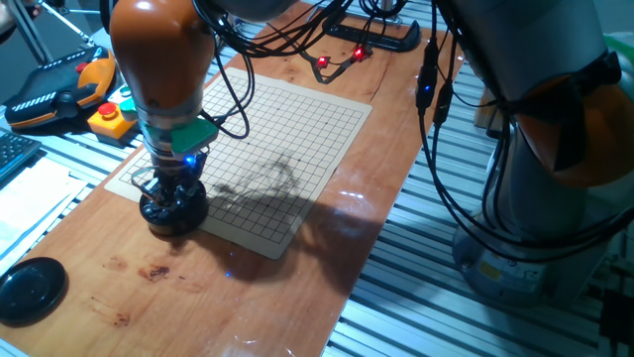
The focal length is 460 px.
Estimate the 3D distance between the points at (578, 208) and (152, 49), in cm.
62.1
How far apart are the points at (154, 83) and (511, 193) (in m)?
0.533
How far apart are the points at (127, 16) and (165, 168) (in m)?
0.290
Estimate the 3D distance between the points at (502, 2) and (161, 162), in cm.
56.9
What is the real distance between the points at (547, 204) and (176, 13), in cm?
56.7
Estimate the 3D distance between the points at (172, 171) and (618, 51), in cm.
67.5
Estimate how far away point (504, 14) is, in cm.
45.8
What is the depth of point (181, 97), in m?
0.649
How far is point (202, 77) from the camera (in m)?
0.654
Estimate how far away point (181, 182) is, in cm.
89.8
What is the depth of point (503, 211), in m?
0.683
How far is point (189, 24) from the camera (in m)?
0.576
